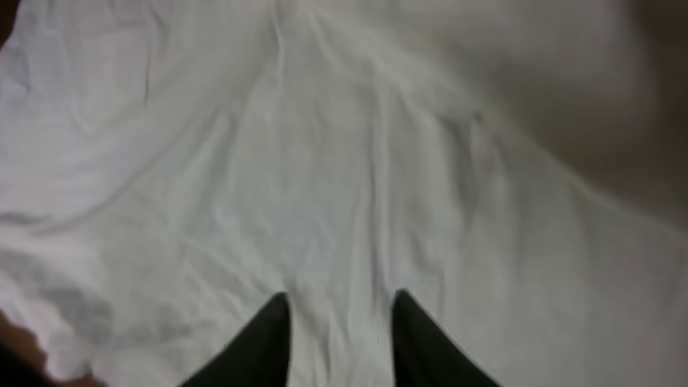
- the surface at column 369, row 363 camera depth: 202 mm
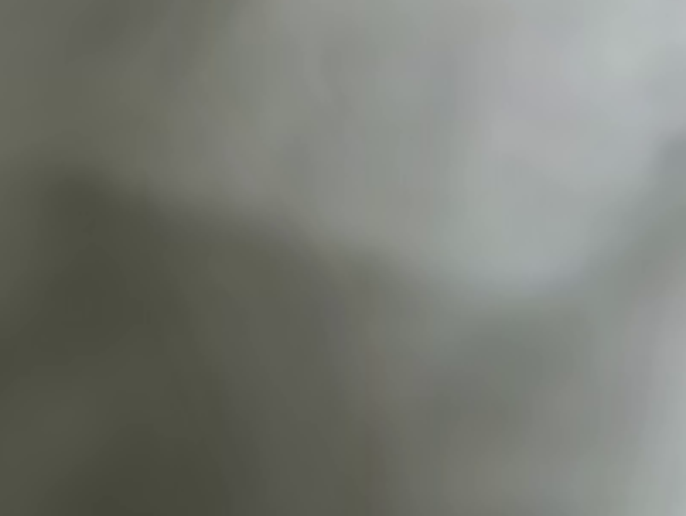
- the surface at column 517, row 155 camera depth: 169 mm
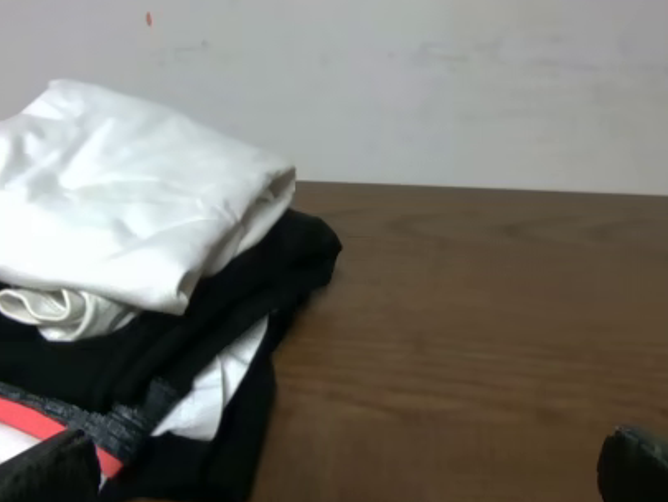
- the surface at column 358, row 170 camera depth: 612 mm
